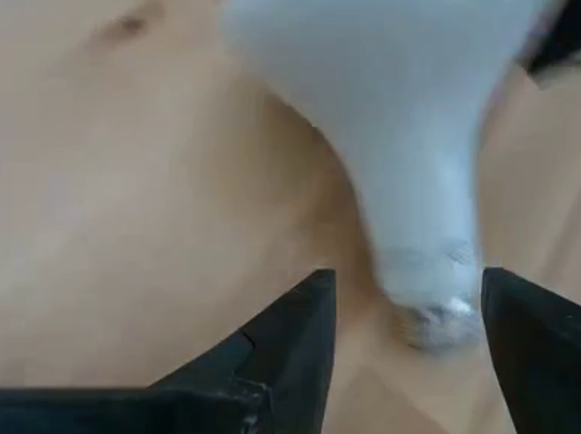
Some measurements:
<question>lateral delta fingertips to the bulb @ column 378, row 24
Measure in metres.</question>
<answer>0.007 metres to the left</answer>
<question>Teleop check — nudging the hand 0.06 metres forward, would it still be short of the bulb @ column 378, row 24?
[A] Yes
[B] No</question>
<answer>[B]</answer>
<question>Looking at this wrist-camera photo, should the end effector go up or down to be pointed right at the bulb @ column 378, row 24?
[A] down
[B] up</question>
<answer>[B]</answer>
